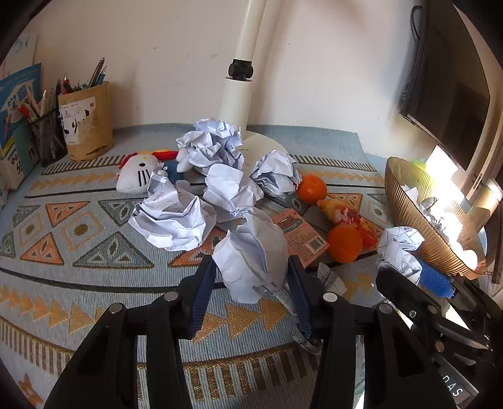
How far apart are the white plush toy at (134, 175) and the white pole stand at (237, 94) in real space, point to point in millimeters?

About 177 mm

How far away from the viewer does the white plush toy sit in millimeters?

About 174 mm

